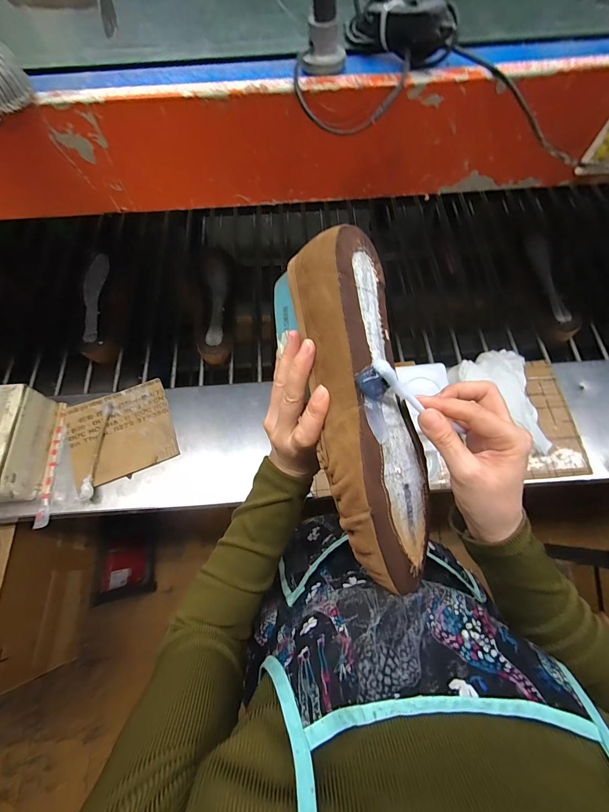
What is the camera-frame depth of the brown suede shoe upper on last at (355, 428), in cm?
26.1
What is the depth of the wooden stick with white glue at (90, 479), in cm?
63.0
